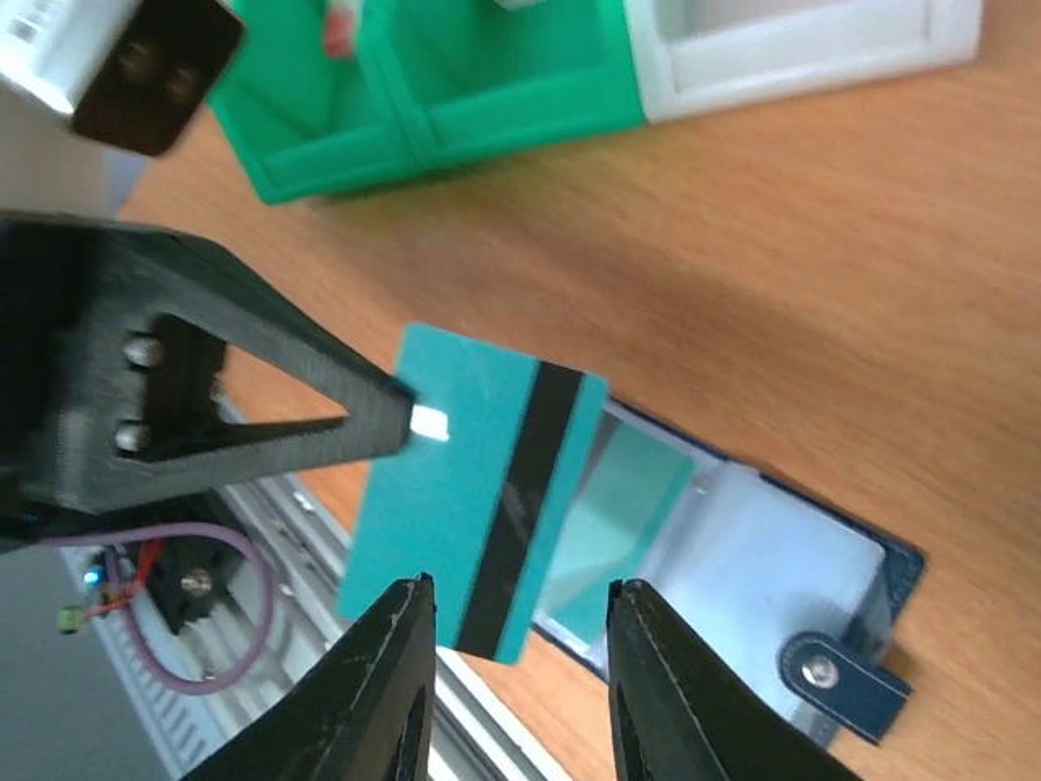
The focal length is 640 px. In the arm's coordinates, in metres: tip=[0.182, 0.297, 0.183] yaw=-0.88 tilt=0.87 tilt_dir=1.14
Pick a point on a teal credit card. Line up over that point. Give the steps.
Teal credit card: at (467, 505)
Where the gripper would land: (724, 600)
Error right in the picture ≈ -0.043 m
Error up in the picture ≈ 0.024 m
Picture right, in the arm's axes = (cos(yaw), sin(yaw)) = (cos(-0.88), sin(-0.88)) = (0.637, -0.771)
Picture up, in the arm's axes = (-sin(yaw), cos(yaw)) = (0.771, 0.637)
Move = error right × picture right + error up × picture up = -0.043 × (0.637, -0.771) + 0.024 × (0.771, 0.637) = (-0.009, 0.048) m
Target = tip + move = (0.182, 0.297) + (-0.009, 0.048) = (0.173, 0.345) m
Length of the move = √((-0.009)² + 0.048²) = 0.049 m
Lined up already (within 0.02 m)? 0.049 ≥ 0.02, so no
